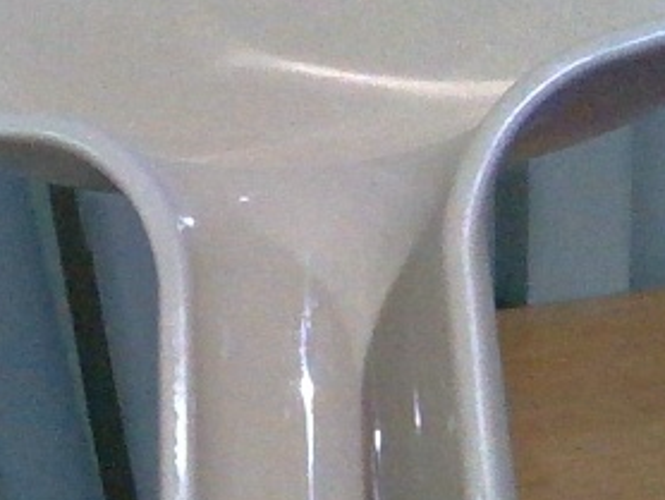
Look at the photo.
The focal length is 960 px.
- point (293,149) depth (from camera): 0.16 meters
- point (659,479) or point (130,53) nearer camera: point (130,53)
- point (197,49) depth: 0.17 meters
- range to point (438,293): 0.08 meters
